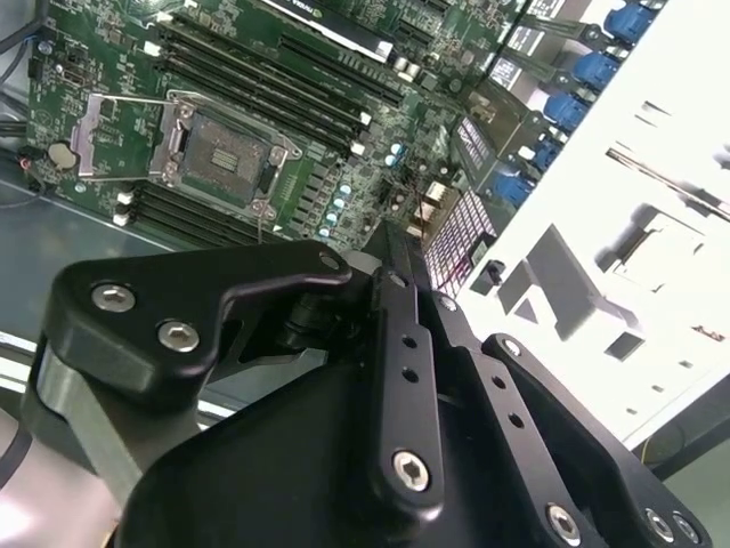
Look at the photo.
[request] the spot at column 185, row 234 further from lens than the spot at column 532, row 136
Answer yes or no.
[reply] yes
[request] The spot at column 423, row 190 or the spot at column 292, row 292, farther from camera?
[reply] the spot at column 423, row 190
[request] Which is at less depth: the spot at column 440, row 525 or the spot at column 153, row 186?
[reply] the spot at column 440, row 525
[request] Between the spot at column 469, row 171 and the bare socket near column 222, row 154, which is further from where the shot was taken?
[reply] the bare socket near column 222, row 154
